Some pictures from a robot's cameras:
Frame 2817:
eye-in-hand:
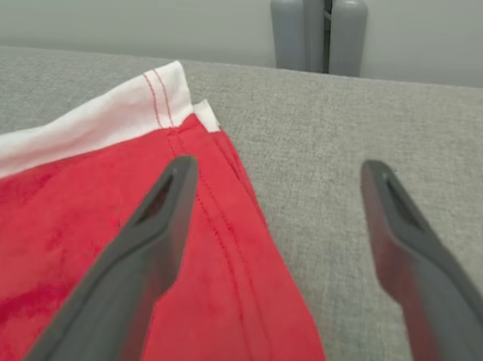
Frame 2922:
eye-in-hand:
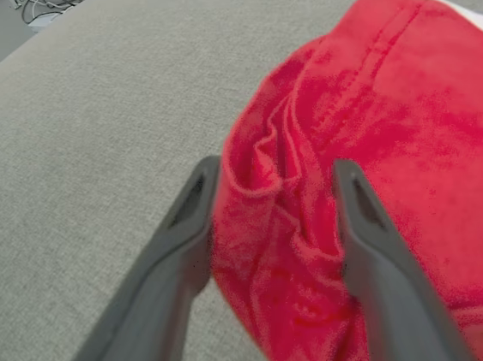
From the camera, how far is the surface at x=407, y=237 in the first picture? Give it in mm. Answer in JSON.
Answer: {"result_mm": 83}
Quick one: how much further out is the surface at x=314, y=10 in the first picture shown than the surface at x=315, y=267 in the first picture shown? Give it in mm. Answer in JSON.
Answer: {"result_mm": 319}
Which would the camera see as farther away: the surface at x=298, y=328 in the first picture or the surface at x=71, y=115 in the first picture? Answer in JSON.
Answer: {"result": "surface at x=71, y=115 in the first picture"}
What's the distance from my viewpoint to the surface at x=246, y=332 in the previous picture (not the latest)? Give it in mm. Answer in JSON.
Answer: {"result_mm": 129}
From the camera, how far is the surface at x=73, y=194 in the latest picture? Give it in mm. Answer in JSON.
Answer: {"result_mm": 251}
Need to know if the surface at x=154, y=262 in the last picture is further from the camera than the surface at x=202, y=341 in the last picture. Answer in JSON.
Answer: {"result": false}
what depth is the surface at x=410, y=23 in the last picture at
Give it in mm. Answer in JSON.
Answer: {"result_mm": 144}
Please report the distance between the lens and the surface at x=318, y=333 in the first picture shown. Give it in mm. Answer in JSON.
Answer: {"result_mm": 132}
